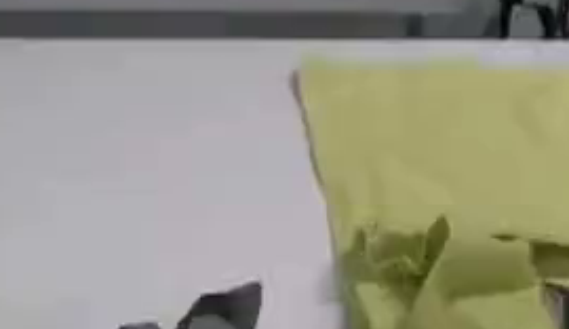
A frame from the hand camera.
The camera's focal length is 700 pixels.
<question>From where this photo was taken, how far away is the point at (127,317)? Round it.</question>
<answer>Approximately 10 inches</answer>
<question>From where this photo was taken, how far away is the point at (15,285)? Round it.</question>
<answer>Approximately 11 inches</answer>
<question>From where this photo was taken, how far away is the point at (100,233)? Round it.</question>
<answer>Approximately 12 inches</answer>
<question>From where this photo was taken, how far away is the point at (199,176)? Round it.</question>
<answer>Approximately 14 inches</answer>
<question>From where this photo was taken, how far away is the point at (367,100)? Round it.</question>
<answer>Approximately 17 inches</answer>
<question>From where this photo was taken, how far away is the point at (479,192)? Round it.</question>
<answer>Approximately 13 inches</answer>
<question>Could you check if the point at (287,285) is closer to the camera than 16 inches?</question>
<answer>Yep</answer>
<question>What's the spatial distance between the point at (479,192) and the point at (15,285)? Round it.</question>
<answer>Approximately 8 inches</answer>
